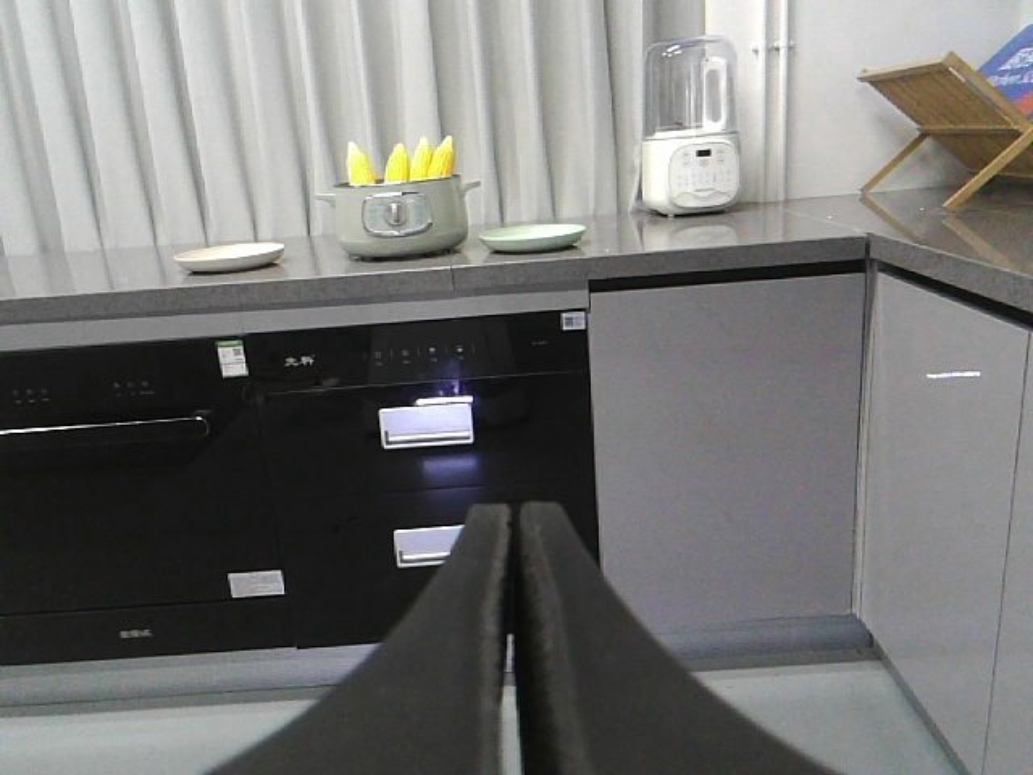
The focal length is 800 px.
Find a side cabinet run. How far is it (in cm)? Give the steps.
Position in the image: (945, 486)
Endpoints: (945, 296), (945, 743)
Apparent size = 743 - 296 = 447 px
Actual size ~ 66.8 cm
Distance = focal length * actual size / apparent size = 800 * 66.8 / 447 = 119.6 cm
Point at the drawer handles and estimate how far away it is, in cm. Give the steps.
Position in the image: (426, 425)
Endpoints: (380, 425), (473, 419)
Apparent size = sqrt((473 - 380)**2 + (425 - 419)**2) = 93 px
Actual size ~ 16.4 cm
Distance = focal length * actual size / apparent size = 800 * 16.4 / 93 = 141.1 cm
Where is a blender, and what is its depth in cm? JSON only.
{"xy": [690, 128], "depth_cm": 174.3}
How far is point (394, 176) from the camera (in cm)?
154.1
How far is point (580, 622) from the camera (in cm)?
8.4
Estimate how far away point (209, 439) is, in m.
1.41
